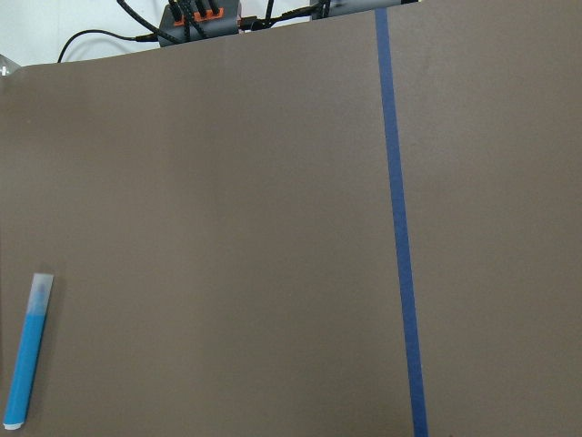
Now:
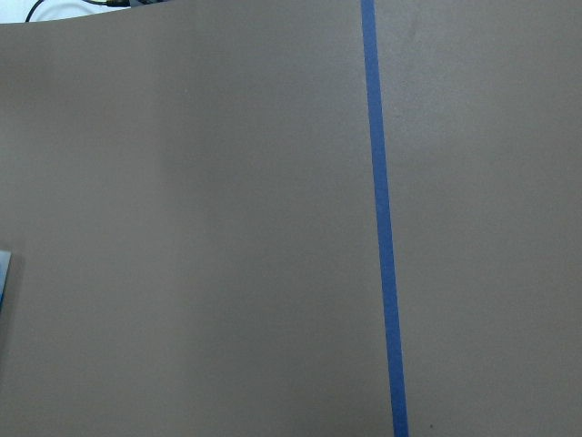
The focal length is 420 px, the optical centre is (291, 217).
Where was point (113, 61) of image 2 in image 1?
[147, 96]
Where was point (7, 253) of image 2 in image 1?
[50, 276]
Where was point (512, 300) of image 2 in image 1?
[526, 318]
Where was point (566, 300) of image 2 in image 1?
[578, 317]
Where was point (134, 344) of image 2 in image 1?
[168, 360]
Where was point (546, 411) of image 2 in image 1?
[562, 423]
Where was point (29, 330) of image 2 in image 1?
[70, 347]
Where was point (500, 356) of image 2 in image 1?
[516, 371]
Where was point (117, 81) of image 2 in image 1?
[151, 114]
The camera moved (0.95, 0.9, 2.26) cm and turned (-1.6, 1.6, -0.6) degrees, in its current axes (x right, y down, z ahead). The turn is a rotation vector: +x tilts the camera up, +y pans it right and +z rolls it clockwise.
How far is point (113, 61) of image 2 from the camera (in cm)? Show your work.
Same point in image 1: (147, 96)
Lens distortion: small
With the camera's turn undone = (147, 96) rotated by (1.6, -1.6, 0.6) degrees = (134, 80)
Parallax in x = 134 - 113 = 21 px
Pixels from centre = 134 - 291 = -157 px
Depth = (focal length * move right - pixels from centre * move ahead) / parallax = (420 * 0.95 - (-157) * 2.26) / 21 = (399 - (-354.82)) / 21 = 753.82 / 21 = 35.9 cm
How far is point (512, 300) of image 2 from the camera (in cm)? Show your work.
Same point in image 1: (526, 318)
Lens distortion: small
With the camera's turn undone = (526, 318) rotated by (1.6, -1.6, 0.6) degrees = (508, 307)
Parallax in y = 307 - 300 = 7 px, too small to triangulate
Depth ≈ 29.1 cm
